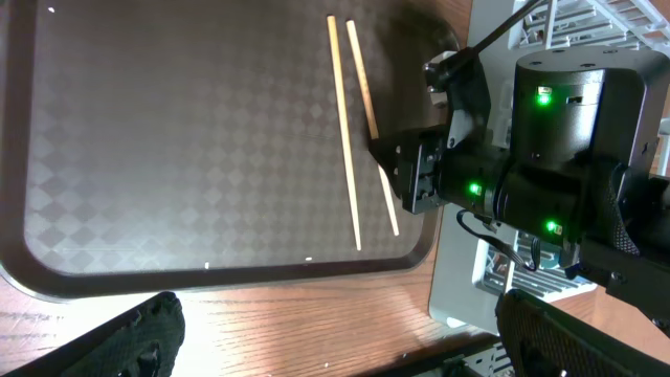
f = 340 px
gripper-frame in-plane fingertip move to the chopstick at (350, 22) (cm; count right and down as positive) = [1, -7]
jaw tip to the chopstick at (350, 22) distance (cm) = 32
